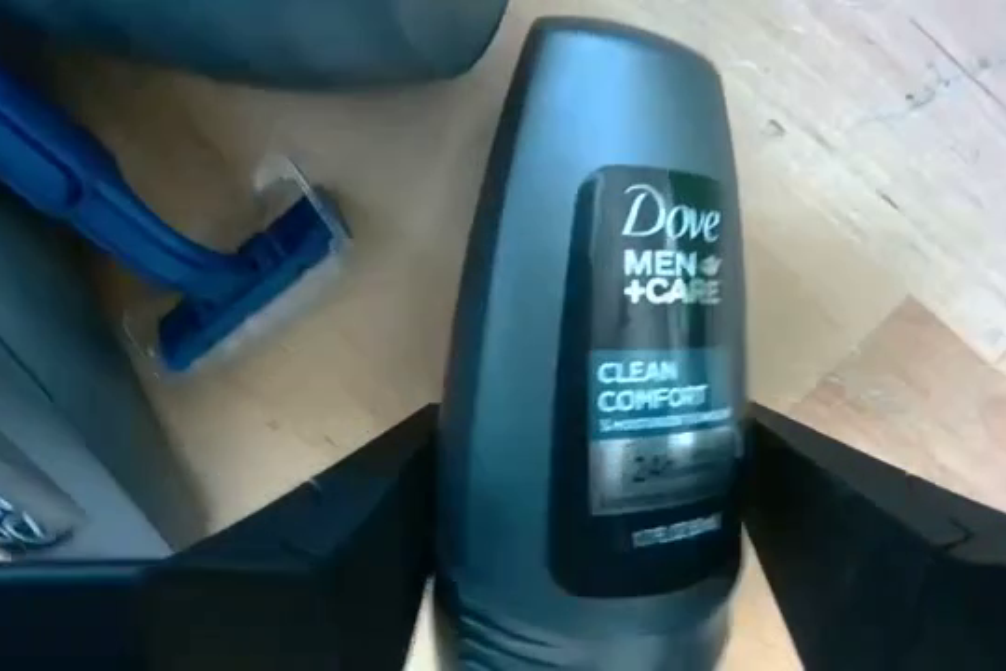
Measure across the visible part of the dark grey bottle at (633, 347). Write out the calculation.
Real span ≈ 4.0 cm
Edge pixels: (453, 341), (741, 351)
Apparent span = √((741 − 453)² + (351 − 341)²) = 288 px
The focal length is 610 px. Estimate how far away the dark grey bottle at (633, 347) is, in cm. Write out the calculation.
Distance from the camera = focal length × real span / apparent span = 610 × 4.0 / 288 = 8.5 cm
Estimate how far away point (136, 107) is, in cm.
9.7
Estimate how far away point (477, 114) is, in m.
0.095
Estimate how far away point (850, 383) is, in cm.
10.5
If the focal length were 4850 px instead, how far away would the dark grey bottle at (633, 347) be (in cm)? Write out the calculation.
Distance from the camera = focal length × real span / apparent span = 4850 × 4.0 / 288 = 67.4 cm
